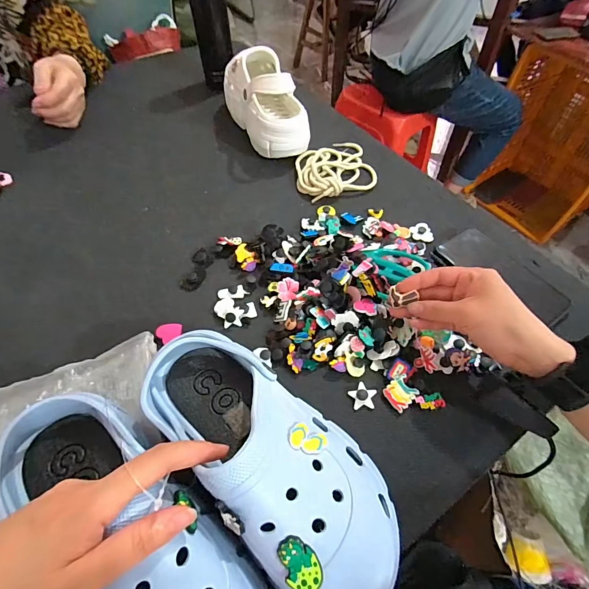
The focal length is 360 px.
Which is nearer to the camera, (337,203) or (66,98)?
(337,203)

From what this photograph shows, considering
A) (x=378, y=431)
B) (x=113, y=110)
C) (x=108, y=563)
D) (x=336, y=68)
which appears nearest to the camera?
(x=108, y=563)

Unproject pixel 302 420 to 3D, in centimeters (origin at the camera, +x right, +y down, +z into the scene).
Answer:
(0.7, 9.9, 27.7)

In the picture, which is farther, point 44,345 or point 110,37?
point 110,37

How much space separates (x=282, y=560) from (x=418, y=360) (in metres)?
0.233

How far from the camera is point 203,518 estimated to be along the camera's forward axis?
231 millimetres

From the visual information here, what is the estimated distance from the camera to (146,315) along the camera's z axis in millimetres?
431

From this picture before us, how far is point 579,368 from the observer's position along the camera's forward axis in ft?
0.876

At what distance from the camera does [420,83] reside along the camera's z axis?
3.837 ft

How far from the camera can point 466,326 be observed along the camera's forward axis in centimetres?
31.2

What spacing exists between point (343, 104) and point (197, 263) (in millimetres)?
1132

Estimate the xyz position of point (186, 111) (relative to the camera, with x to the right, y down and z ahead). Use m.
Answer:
(-0.200, -0.342, 0.694)

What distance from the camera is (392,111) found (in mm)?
1236

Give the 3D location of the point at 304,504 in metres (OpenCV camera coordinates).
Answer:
(0.007, 0.138, 0.230)

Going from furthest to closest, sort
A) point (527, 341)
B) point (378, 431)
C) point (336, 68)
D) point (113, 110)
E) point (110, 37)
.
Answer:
point (336, 68), point (110, 37), point (113, 110), point (378, 431), point (527, 341)

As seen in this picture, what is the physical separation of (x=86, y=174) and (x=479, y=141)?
1.451 meters

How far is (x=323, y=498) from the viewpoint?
0.779ft

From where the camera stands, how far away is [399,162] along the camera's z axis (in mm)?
600

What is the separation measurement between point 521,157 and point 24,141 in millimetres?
2057

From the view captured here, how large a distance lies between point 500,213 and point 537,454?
129.2cm

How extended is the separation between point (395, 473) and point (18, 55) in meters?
1.092

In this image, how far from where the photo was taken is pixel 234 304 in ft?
1.374
